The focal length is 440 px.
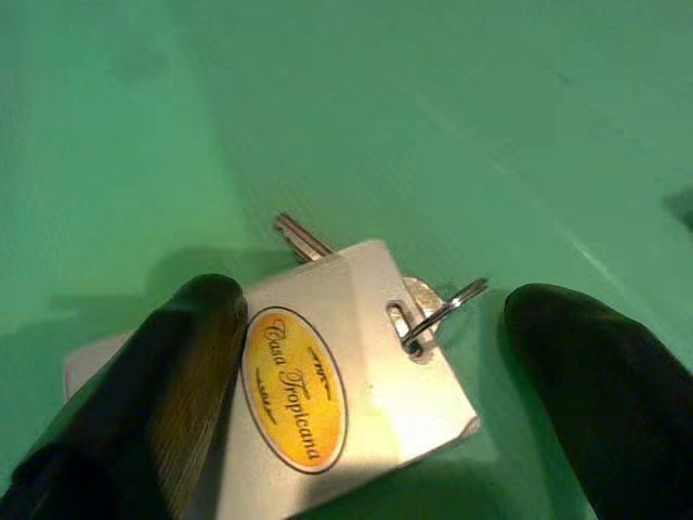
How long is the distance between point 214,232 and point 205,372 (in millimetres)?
57

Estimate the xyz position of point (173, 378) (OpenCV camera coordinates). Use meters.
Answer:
(-0.026, 0.017, 0.064)

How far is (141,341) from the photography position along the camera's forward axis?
2.69 inches

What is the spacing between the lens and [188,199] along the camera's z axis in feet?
0.42

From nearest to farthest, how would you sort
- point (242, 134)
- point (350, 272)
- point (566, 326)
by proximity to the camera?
point (566, 326), point (350, 272), point (242, 134)

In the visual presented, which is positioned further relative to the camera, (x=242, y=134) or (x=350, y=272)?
(x=242, y=134)

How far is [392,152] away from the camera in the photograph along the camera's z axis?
0.435 ft

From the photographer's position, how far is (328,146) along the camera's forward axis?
0.13 m

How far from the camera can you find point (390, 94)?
0.14 m

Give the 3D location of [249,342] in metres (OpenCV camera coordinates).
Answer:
(-0.022, 0.018, 0.097)

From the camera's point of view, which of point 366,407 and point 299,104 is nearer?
point 366,407

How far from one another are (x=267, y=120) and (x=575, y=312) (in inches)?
4.07

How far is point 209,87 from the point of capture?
5.66 inches

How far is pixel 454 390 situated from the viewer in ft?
0.29

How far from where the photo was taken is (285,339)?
9.7 centimetres

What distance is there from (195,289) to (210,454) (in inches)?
1.29

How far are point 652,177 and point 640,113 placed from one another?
2.4 cm

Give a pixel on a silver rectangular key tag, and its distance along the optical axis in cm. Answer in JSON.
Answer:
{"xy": [357, 378], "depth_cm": 9.2}
